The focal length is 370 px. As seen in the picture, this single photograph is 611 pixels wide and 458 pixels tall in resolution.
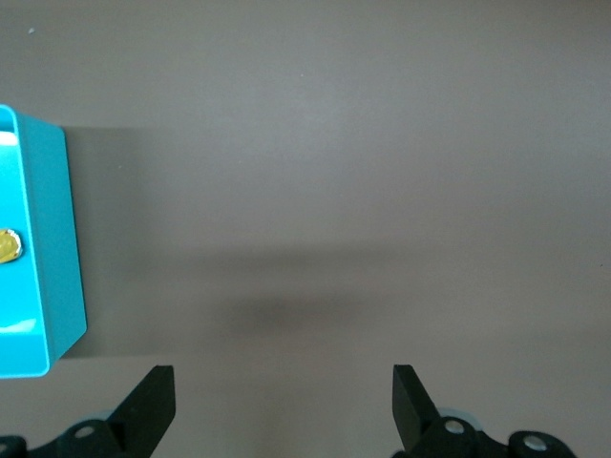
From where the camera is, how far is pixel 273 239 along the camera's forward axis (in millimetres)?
538

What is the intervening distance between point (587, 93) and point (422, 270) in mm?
340

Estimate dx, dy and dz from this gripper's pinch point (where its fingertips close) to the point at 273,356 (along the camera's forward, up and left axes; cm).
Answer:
(40.4, -12.7, 4.3)

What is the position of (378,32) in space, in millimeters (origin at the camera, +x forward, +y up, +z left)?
(495, 270, -94)

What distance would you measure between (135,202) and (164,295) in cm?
14.1

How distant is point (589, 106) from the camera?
521mm

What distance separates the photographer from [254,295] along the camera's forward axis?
0.551 meters

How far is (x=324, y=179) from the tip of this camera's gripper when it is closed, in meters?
0.389

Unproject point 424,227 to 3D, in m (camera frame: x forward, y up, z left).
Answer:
(0.542, 0.008, -0.170)

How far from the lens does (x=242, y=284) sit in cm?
54.8

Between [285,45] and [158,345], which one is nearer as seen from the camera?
[285,45]

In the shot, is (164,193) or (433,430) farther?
(164,193)

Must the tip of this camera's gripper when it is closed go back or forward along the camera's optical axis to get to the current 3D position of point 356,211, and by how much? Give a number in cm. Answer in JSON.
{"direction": "forward", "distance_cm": 37.1}

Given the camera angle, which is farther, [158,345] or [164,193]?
[158,345]

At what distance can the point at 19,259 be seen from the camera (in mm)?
528

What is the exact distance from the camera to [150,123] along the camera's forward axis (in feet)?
1.657

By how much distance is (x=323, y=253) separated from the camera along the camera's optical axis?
54.4cm

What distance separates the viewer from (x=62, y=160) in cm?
49.6

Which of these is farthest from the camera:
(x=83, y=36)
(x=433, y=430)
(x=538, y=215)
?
(x=538, y=215)

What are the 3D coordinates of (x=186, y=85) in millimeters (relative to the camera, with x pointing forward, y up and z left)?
(499, 200, 165)

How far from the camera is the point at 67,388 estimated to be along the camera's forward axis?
567mm

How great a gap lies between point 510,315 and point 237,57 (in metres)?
0.552

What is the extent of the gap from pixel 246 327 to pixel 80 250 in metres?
0.266

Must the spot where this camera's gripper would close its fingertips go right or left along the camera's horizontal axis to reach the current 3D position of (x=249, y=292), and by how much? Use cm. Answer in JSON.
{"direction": "left", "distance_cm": 7.7}

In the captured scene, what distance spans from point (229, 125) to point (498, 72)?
1.247ft

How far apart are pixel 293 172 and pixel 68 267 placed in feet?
1.101

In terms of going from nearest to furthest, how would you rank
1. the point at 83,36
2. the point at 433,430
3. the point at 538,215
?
the point at 433,430, the point at 83,36, the point at 538,215
